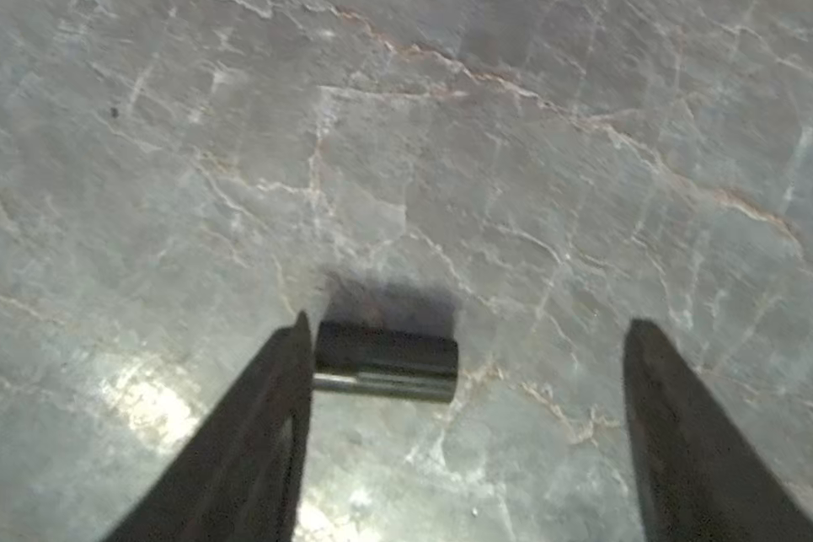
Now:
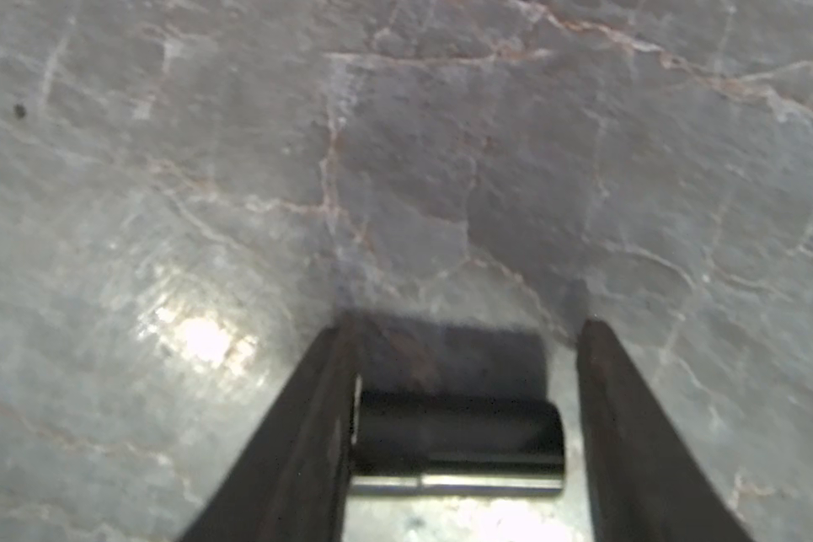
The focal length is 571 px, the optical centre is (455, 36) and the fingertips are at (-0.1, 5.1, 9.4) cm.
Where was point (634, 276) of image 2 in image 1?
[518, 252]
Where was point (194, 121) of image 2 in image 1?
[228, 126]
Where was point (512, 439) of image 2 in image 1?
[426, 357]
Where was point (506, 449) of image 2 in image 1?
[422, 363]
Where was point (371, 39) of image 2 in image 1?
[349, 78]
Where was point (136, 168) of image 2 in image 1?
[186, 155]
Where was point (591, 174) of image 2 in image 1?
[490, 177]
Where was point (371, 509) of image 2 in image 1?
[327, 402]
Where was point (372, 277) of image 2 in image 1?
[338, 242]
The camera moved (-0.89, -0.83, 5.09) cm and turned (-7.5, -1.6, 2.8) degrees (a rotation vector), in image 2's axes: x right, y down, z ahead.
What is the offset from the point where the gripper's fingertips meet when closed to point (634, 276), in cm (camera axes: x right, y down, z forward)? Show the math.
In image 1: (518, 252)
Lens distortion: small
With the camera's turn undone = (518, 252) rotated by (7.5, 1.6, -2.8) degrees = (540, 167)
Shift in y = 167 - 276 = -109 px
Pixels from centre = 167 - 36 = 131 px
Depth = (focal length · move down - pixels from centre · move ahead) / shift = (571 · (-0.83) - 131 · 5.09) / (-109) = (-473.93 - 666.79) / (-109) = -1140.72 / (-109) = 10.5 cm
Right of the camera ≈ 3.3 cm
Down from the camera ≈ 4.1 cm
Offset = (right, down, depth) - fingertips = (3.3, 4.1, 10.5) - (-0.1, 5.1, 9.4) = (3.4, -1.0, 1.1) cm
Between the fingers? maybe
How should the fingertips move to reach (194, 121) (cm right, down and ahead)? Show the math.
In image 1: (228, 126)
Lens distortion: small
With the camera's turn undone = (228, 126) rotated by (7.5, 1.6, -2.8) degrees = (252, 60)
Shift in y = 60 - 121 = -61 px
Pixels from centre = 60 - 36 = 24 px
Depth = (focal length · move down - pixels from centre · move ahead) / shift = (571 · (-0.83) - 24 · 5.09) / (-61) = (-473.93 - 122.16) / (-61) = -596.09 / (-61) = 9.8 cm
Right of the camera = (x - centre x) · depth / focal length = (194 - 455) · 9.8 / 571 = -4.5 cm
Down from the camera = (y - centre y) · depth / focal length = (121 - 36) · 9.8 / 571 = 1.5 cm
Offset = (right, down, depth) - fingertips = (-4.5, 1.5, 9.8) - (-0.1, 5.1, 9.4) = (-4.4, -3.6, 0.4) cm
Between the fingers? no
